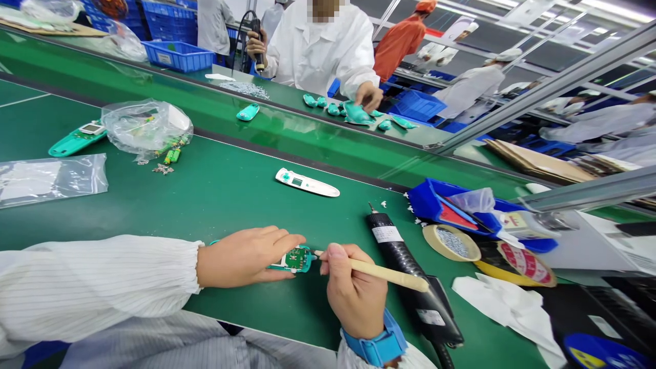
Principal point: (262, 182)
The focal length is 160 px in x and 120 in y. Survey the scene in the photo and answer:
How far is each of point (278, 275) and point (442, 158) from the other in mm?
827

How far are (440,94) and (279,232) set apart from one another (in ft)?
12.969

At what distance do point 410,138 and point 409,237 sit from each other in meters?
0.720

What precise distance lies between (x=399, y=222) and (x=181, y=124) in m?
0.489

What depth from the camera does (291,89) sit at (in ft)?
2.856

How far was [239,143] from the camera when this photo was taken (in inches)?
15.26

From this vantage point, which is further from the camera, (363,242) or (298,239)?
(363,242)

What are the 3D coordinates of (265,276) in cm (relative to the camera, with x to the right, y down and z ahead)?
(0.4, 14.4, 18.6)

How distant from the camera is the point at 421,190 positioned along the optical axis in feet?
1.161

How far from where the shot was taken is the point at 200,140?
0.368 meters

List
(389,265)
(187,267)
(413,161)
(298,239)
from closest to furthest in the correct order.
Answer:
(187,267) → (298,239) → (389,265) → (413,161)

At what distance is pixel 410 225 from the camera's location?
32.1 cm

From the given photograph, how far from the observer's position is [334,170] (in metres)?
0.382

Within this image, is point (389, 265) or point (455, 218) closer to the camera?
point (389, 265)

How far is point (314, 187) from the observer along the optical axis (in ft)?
1.073

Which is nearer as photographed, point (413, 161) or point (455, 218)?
point (455, 218)

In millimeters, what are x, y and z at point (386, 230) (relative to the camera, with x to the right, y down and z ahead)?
(204, 103, 264)

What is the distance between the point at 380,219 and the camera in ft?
0.921

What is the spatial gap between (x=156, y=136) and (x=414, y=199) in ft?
1.782

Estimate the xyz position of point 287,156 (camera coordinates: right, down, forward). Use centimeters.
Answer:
(5.9, -8.3, 37.8)

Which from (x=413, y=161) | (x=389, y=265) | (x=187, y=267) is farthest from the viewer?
(x=413, y=161)

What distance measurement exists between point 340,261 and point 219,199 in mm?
199

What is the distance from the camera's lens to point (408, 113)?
2380mm
